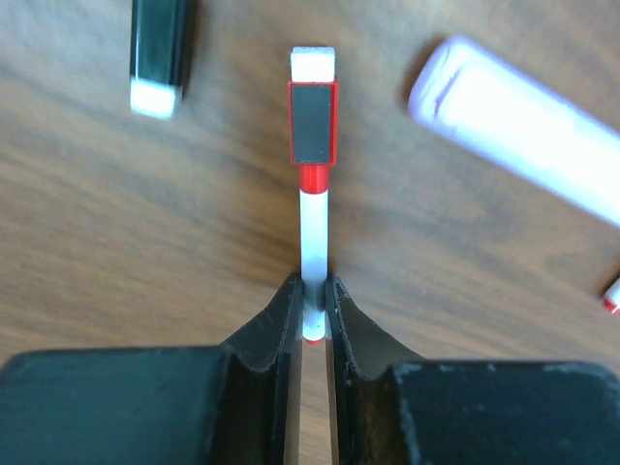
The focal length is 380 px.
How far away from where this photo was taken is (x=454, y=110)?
10.3cm

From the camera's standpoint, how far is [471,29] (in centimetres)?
10.6

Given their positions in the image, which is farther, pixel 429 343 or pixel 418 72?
pixel 429 343

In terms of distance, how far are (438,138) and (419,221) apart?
0.102ft

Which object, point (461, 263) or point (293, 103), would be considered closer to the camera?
point (293, 103)

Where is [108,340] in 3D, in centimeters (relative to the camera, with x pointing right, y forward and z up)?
(-8.9, 16.1, -4.3)

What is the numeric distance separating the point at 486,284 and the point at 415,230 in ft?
0.148

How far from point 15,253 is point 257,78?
0.351 feet

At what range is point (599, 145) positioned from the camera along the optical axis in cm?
11.4

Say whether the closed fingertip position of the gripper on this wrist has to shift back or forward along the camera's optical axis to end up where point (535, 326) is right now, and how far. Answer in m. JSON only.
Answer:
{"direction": "forward", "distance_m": 0.027}

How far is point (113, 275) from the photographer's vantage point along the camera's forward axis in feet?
0.468

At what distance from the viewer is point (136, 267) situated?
142 millimetres

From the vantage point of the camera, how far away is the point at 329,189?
0.427ft

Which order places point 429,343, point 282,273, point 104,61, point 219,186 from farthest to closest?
point 429,343 → point 282,273 → point 219,186 → point 104,61

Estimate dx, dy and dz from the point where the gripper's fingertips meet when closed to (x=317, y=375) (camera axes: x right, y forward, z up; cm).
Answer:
(0.1, 3.4, -4.8)

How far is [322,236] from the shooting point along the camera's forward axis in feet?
0.423

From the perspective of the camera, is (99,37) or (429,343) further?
(429,343)

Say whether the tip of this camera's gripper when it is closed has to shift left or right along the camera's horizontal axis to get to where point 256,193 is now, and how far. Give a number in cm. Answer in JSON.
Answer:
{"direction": "left", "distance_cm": 1.9}

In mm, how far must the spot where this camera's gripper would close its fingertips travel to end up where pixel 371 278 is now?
23

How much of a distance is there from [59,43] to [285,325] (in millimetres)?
96

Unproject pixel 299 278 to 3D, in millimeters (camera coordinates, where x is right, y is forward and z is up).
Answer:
(-7, 140, -15)

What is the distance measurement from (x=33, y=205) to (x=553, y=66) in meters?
0.171

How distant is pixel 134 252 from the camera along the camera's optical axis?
13.8 centimetres

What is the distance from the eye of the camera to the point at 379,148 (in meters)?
0.124

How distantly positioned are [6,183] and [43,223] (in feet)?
0.053

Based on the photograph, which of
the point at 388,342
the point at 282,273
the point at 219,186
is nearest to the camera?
the point at 388,342

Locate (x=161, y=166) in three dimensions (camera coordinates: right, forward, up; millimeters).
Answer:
(-50, 121, 23)
